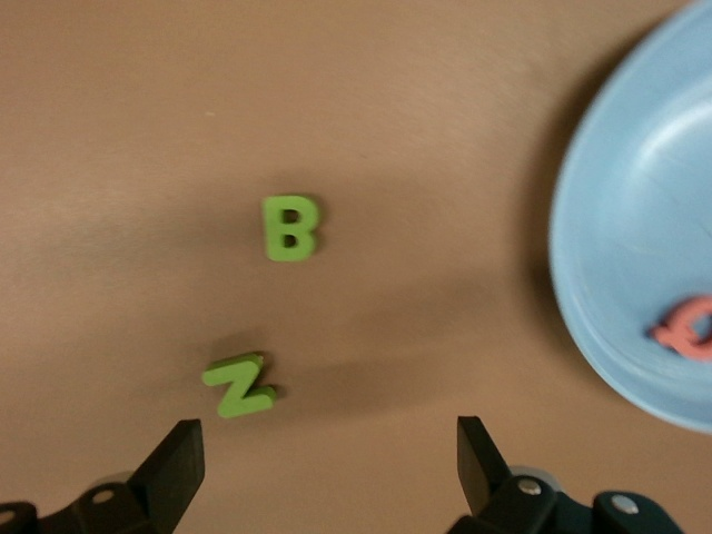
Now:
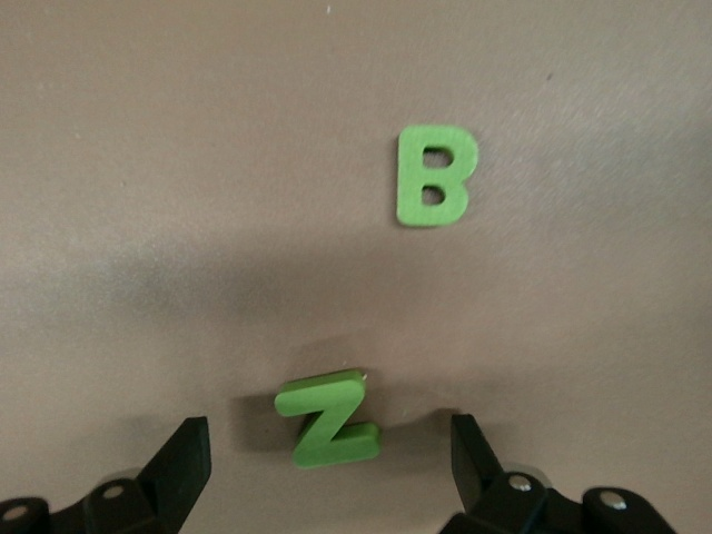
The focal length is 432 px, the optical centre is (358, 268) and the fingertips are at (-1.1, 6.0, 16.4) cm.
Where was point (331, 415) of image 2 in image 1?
[239, 383]
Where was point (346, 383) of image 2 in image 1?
[247, 363]
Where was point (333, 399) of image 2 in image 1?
[239, 374]
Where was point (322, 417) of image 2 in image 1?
[233, 385]
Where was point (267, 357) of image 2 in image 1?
[195, 348]
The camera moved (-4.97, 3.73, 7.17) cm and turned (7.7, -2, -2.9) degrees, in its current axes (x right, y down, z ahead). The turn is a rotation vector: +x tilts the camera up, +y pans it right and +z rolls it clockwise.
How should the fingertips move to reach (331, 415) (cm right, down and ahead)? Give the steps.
In image 1: (239, 383)
Lens distortion: small
Corrected for the turn = (239, 383) rotated by (-7.7, 2, 2.9) degrees = (243, 440)
Disparity in x = 243 − 331 = -88 px
Pixels from centre = 243 − 358 = -115 px
Depth = (focal length × move right − pixels from centre × move ahead) / disparity = (432 × (-4.97) − (-115) × 7.17) / (-88) = (-2147.04 − (-824.55)) / (-88) = -1322.49 / (-88) = 15.0 cm
Right of the camera = (x − centre x) × depth / focal length = (331 − 358) × 15.0 / 432 = -0.9 cm
Down from the camera = (y − centre y) × depth / focal length = (415 − 268) × 15.0 / 432 = 5.1 cm
Offset = (right, down, depth) − fingertips = (-0.9, 5.1, 15.0) − (-1.1, 6.0, 16.4) = (0.2, -0.9, -1.4) cm
Would closing now pinch that exact spot? maybe
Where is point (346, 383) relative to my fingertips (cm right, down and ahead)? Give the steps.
In image 1: (247, 363)
Lens distortion: small
Corrected for the turn = (247, 363) rotated by (-7.7, 2, 2.9) degrees = (253, 419)
Disparity in x = 253 − 346 = -93 px
Pixels from centre = 253 − 358 = -105 px
Depth = (focal length × move right − pixels from centre × move ahead) / disparity = (432 × (-4.97) − (-105) × 7.17) / (-93) = (-2147.04 − (-752.85)) / (-93) = -1394.19 / (-93) = 15.0 cm
Right of the camera = (x − centre x) × depth / focal length = (346 − 358) × 15.0 / 432 = -0.4 cm
Down from the camera = (y − centre y) × depth / focal length = (383 − 268) × 15.0 / 432 = 4.0 cm
Offset = (right, down, depth) − fingertips = (-0.4, 4.0, 15.0) − (-1.1, 6.0, 16.4) = (0.7, -2.0, -1.4) cm
Would closing now pinch that exact spot? no
